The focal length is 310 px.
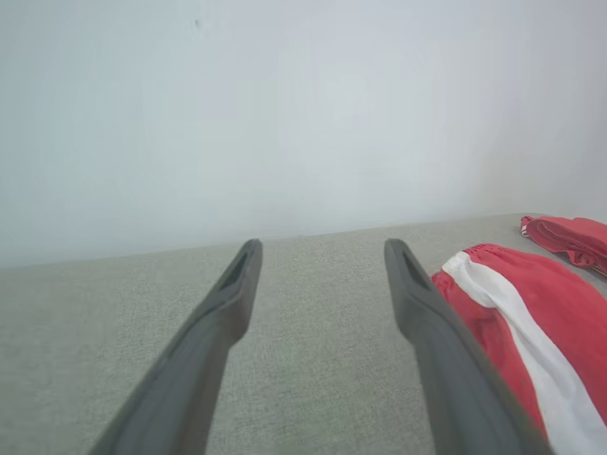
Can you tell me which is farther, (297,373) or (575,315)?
(297,373)

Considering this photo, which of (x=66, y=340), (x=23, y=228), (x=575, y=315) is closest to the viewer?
(x=575, y=315)

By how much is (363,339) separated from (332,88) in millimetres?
388

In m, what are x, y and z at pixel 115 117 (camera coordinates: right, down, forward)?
(-0.252, -0.148, 0.412)

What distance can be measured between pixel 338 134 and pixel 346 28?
15.9 centimetres

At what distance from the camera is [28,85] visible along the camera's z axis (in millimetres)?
368

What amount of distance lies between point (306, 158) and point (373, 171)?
13.8 centimetres

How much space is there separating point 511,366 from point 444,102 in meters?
0.516

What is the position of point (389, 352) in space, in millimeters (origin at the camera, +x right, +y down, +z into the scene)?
(69, 101, 244)

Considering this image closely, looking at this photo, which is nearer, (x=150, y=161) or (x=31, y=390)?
(x=31, y=390)

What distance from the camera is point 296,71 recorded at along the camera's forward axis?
45.3 cm

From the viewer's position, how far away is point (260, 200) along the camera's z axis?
0.532 metres

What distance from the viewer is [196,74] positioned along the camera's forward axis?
0.417 meters

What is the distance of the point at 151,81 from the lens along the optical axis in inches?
15.97

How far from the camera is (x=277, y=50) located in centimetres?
43.1

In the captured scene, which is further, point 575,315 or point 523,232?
point 523,232

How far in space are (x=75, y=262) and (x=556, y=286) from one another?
1.465ft

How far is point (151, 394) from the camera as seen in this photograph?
0.191 feet

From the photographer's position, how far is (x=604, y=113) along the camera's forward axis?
694 millimetres

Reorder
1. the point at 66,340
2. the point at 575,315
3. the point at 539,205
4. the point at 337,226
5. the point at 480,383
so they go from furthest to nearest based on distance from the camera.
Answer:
the point at 539,205, the point at 337,226, the point at 66,340, the point at 575,315, the point at 480,383

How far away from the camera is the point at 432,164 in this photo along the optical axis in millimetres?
609

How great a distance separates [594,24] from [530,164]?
313 mm

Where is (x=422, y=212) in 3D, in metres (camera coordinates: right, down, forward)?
(0.259, -0.033, 0.658)
